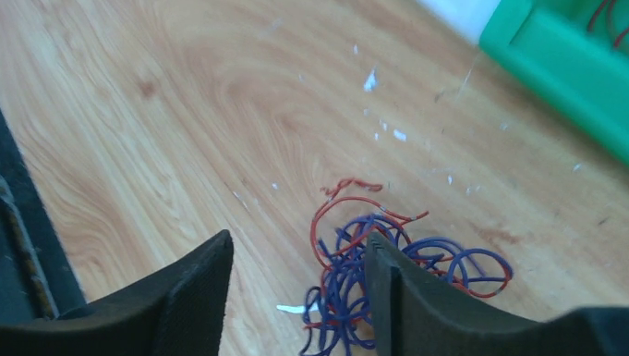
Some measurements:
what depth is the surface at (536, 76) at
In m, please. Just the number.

0.181

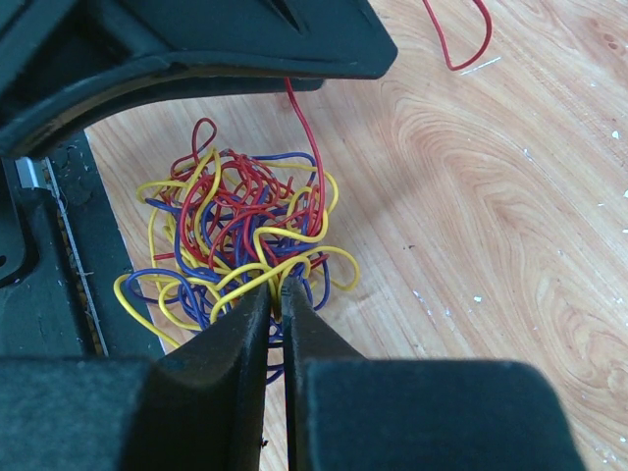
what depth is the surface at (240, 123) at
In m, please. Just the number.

0.236

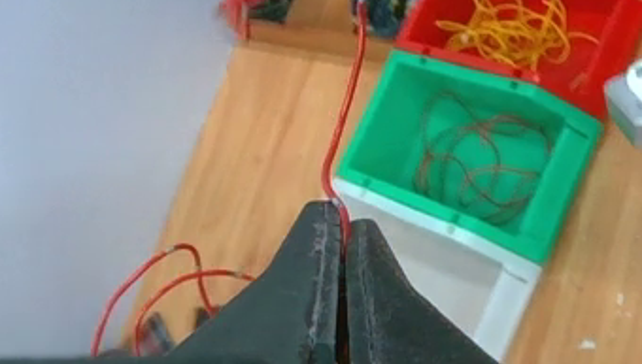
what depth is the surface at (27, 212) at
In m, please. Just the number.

0.776

